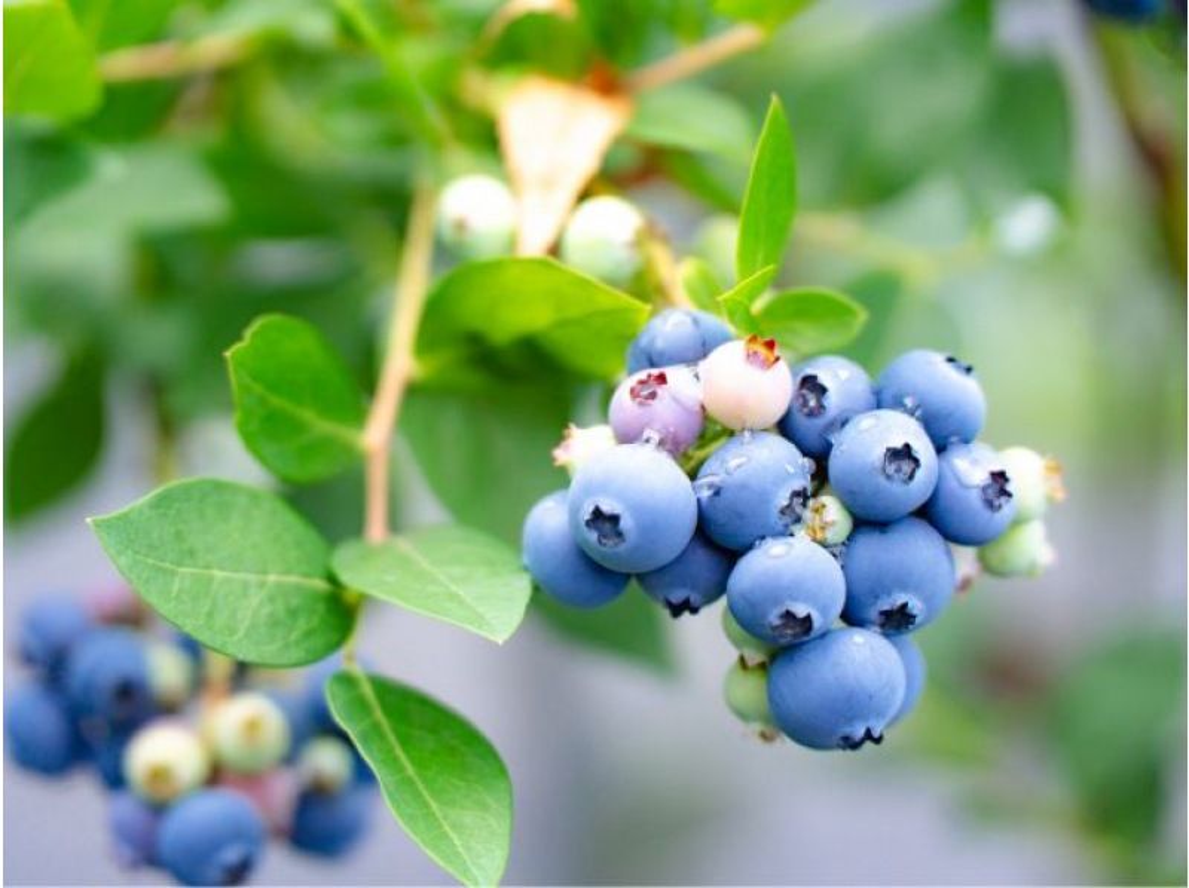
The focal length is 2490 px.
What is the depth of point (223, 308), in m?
0.387
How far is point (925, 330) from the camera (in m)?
0.379
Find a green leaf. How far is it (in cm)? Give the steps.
Location: (231, 570)
Endpoints: (121, 511), (347, 633)
Size in the image = √((347 - 121)² + (633 - 511)²) = 257 px
Real size ≈ 3.0 cm
Depth = focal length · real size / size in the image = 2490 · 3.0 / 257 = 29.1 cm
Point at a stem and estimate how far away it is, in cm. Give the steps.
Location: (396, 361)
Endpoints: (369, 539), (425, 186)
Size in the image = √((425 - 369)² + (539 - 186)²) = 357 px
Real size ≈ 4.7 cm
Depth = focal length · real size / size in the image = 2490 · 4.7 / 357 = 32.8 cm
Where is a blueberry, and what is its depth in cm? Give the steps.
Location: (837, 689)
Endpoints: (772, 710), (902, 668)
Size in the image = √((902 - 772)² + (710 - 668)²) = 137 px
Real size ≈ 1.5 cm
Depth = focal length · real size / size in the image = 2490 · 1.5 / 137 = 27.3 cm
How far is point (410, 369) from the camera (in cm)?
32.9
